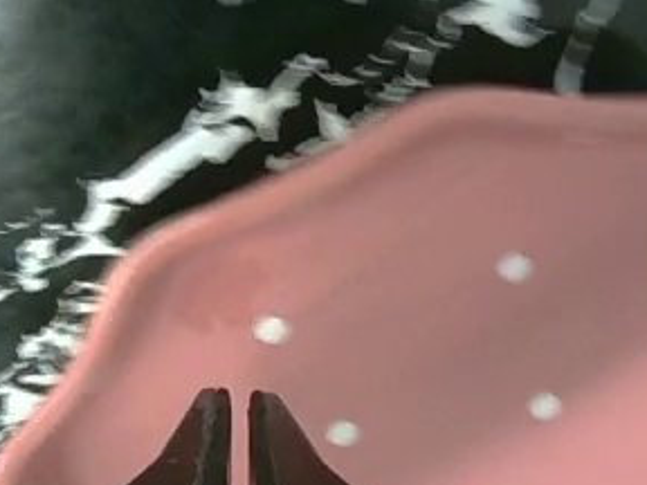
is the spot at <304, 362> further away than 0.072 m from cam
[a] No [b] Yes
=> [b] Yes
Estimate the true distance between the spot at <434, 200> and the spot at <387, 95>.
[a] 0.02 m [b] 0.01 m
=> [a] 0.02 m
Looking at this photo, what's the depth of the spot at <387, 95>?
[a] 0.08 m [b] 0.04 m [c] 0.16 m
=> [c] 0.16 m
